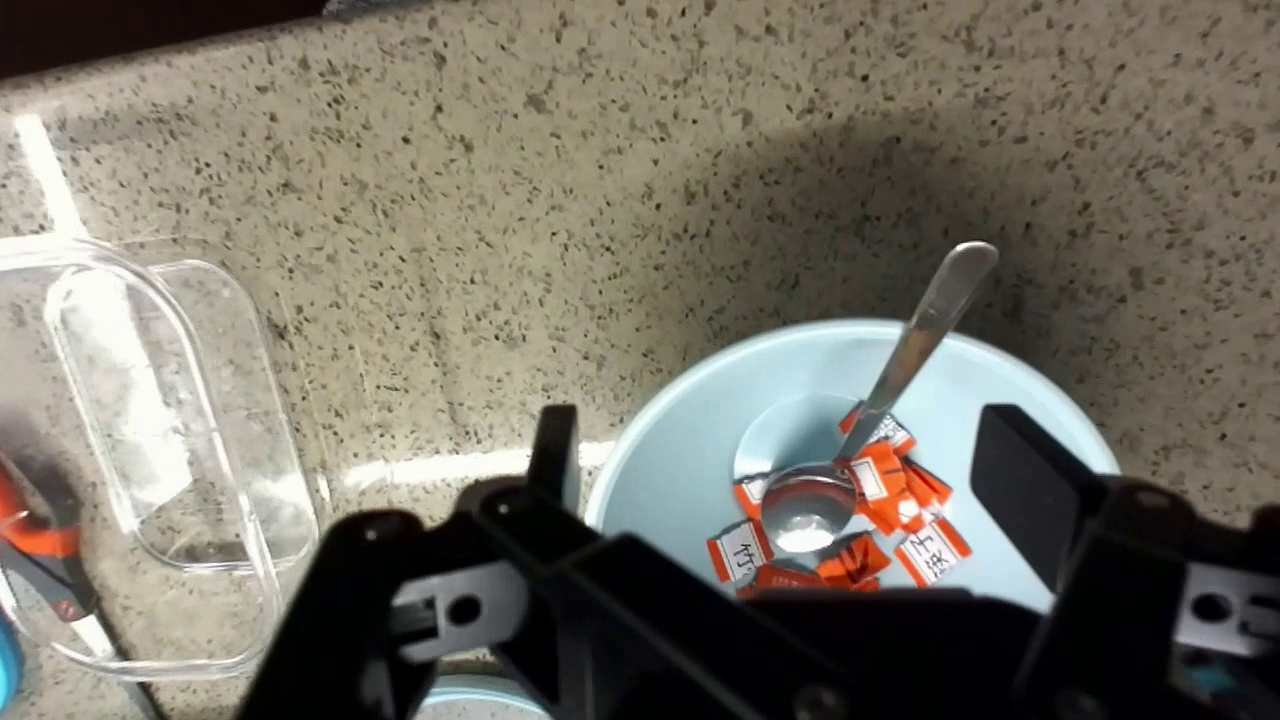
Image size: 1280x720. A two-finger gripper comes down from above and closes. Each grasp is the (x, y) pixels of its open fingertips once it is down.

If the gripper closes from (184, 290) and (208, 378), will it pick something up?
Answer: No

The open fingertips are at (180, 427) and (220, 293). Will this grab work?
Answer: No

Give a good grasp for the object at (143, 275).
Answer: [[173, 330], [226, 359]]

